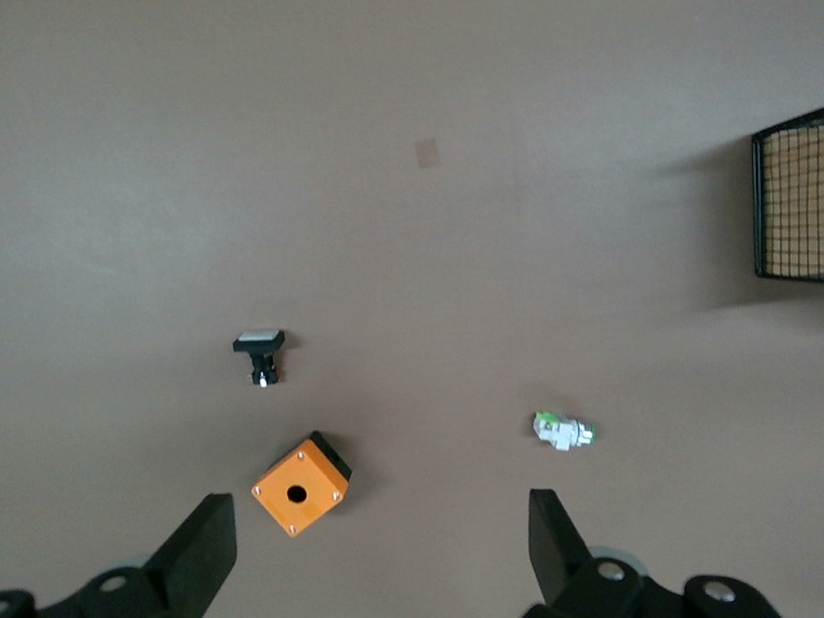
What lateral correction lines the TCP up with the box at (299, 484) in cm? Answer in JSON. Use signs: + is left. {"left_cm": 11.5}
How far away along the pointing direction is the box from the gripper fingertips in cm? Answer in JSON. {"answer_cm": 35.3}
